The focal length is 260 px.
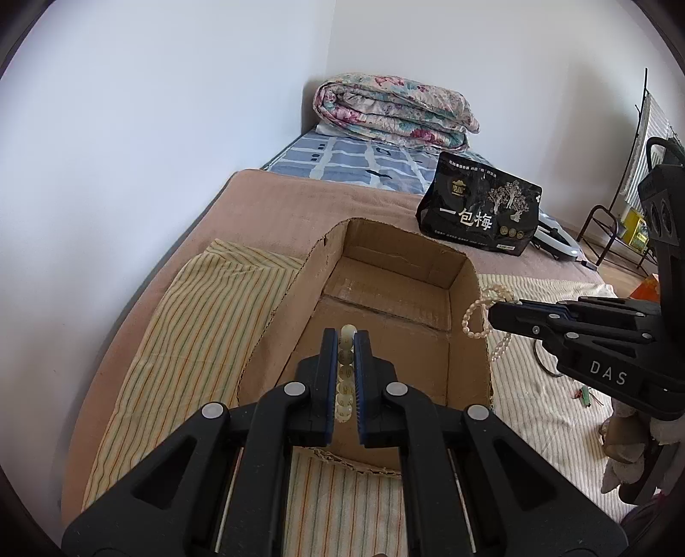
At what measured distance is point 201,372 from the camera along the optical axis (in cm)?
20.2

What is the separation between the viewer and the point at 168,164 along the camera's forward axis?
287 millimetres

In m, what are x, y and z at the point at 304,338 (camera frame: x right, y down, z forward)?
(-0.038, 0.066, 0.251)

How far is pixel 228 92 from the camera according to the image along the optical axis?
380 millimetres

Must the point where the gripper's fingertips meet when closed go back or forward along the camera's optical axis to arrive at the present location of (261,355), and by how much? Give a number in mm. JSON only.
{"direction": "forward", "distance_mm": 45}

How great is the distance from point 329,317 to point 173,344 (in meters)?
0.167

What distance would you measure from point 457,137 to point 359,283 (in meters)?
1.056

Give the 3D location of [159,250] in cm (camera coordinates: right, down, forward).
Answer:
(-26.3, -2.9, 31.0)

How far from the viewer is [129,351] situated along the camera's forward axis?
0.644ft

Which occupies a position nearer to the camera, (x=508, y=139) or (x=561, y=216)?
(x=508, y=139)

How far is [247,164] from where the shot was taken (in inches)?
22.60

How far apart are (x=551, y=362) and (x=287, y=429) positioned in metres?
0.361

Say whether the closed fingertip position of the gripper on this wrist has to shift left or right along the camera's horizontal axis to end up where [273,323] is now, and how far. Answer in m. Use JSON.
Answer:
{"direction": "left", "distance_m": 0.052}

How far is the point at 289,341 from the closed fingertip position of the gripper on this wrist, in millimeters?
108

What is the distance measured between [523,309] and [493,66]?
5.783 feet

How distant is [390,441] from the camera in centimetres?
6.5

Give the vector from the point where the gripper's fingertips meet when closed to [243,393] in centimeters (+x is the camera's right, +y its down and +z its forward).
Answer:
(-6.3, 4.3, 1.5)

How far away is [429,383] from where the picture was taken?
227 mm

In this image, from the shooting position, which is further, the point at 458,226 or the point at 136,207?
the point at 458,226

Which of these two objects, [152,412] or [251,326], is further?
[251,326]

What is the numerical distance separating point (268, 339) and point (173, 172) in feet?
0.973

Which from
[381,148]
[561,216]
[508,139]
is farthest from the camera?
[561,216]

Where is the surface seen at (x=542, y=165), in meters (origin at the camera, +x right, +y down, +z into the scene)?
(1.442, -0.764, 1.399)

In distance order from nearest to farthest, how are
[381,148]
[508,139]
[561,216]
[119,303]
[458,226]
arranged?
[119,303], [458,226], [381,148], [508,139], [561,216]

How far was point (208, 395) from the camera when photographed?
18.9cm

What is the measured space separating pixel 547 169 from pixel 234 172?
2.030 meters

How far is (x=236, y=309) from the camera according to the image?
0.860 ft
